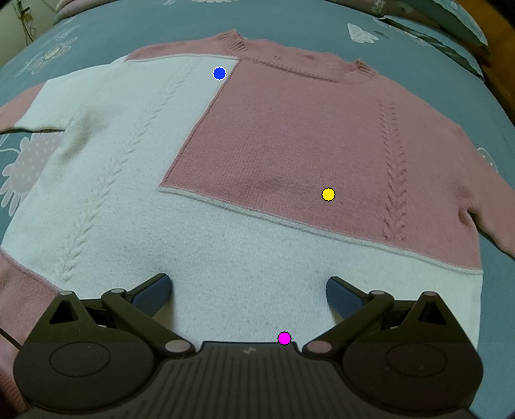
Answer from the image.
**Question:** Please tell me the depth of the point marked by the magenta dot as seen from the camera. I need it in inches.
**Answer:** Around 5.1in.

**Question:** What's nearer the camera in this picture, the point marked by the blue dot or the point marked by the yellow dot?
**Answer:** The point marked by the yellow dot.

